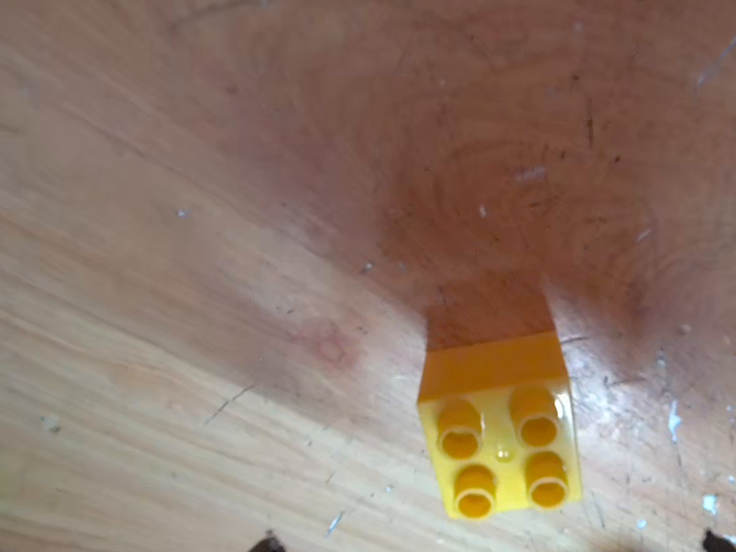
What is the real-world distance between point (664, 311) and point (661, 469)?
0.152 feet

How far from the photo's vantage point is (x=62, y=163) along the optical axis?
11.4 centimetres

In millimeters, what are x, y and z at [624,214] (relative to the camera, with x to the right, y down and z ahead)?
(54, -13, 89)

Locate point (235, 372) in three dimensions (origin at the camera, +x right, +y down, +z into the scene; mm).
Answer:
(-30, 22, 125)

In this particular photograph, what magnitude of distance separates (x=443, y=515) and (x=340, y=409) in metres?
0.044

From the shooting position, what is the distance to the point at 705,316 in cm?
9.2

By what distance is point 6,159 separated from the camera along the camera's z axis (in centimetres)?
11.6

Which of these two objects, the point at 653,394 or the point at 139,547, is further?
the point at 139,547

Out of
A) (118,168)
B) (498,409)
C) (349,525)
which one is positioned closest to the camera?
(498,409)

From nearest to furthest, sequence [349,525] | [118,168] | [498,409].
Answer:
[498,409] → [118,168] → [349,525]

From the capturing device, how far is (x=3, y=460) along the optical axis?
0.494ft

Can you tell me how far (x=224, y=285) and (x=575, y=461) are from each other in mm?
86

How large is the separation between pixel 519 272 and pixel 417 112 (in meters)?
0.038

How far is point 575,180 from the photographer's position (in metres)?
0.090

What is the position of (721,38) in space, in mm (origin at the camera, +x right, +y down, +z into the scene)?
(65, -42, 74)

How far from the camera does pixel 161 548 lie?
6.07 inches

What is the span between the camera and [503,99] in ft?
0.288

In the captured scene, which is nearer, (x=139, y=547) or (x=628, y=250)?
(x=628, y=250)

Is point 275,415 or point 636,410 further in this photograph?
point 275,415

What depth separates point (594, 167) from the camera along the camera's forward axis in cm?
8.8

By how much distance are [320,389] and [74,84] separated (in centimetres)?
7.5

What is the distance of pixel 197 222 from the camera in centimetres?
11.2

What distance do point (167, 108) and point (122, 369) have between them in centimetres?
6.2
